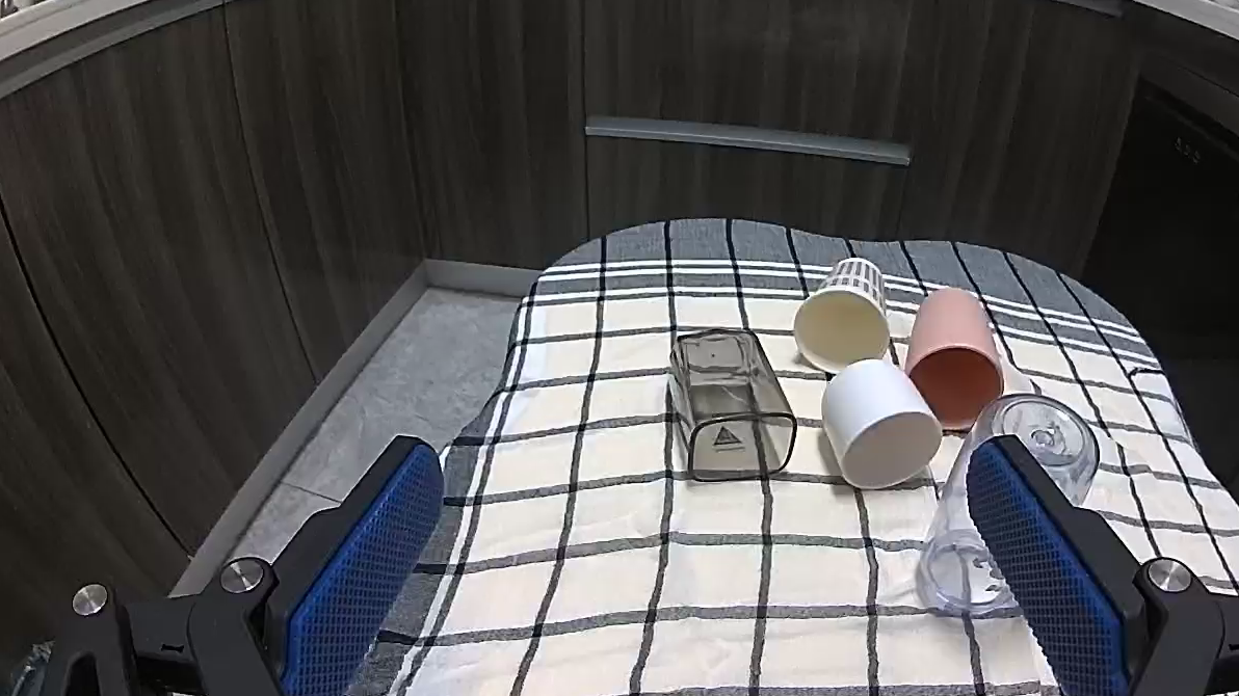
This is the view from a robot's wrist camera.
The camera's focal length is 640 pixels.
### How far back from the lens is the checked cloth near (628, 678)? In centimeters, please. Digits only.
26.6

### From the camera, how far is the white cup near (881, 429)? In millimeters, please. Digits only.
361

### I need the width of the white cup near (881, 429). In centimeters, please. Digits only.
6.2

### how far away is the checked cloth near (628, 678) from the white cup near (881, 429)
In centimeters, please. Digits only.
20.2

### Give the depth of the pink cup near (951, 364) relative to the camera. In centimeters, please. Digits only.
43.1

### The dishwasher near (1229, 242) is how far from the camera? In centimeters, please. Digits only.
66.2

